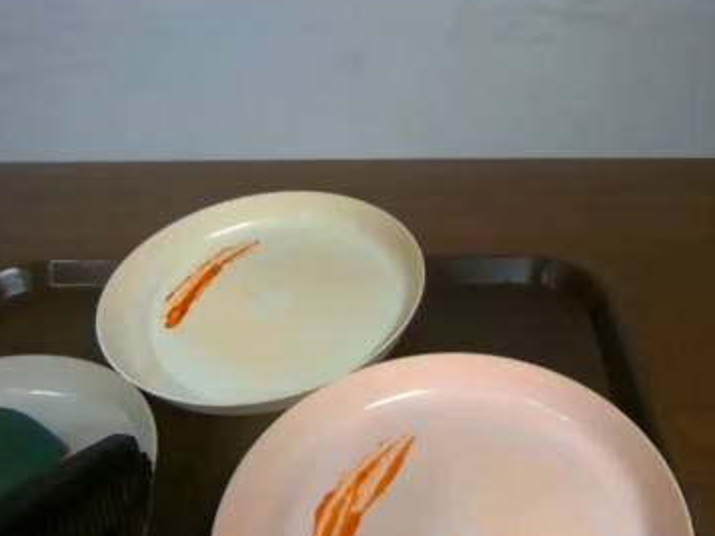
The spot at pixel (167, 459) is how far from the camera? Answer in cm. Digits only.
Answer: 33.4
How much distance separates the camera from the spot at pixel (185, 241)? Answer in cm. Digits only.
Answer: 44.6
What depth would a depth sensor at the camera report for the spot at pixel (385, 337)? Answer in cm. Digits only.
Answer: 37.3
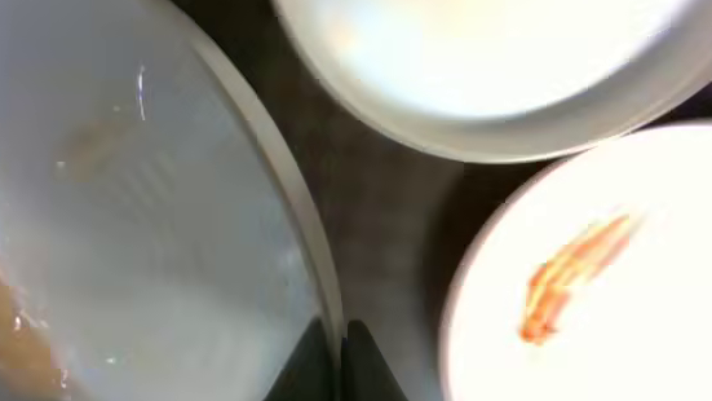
The spot at pixel (91, 285) is how far from the camera? Answer in cm. Digits only.
Answer: 11.8
How much distance separates the camera from the spot at pixel (225, 167)? Answer in cm. Digits only.
Answer: 9.5
What depth would a depth sensor at the camera report for the spot at pixel (641, 219)? Answer in cm. Digits only.
Answer: 17.1
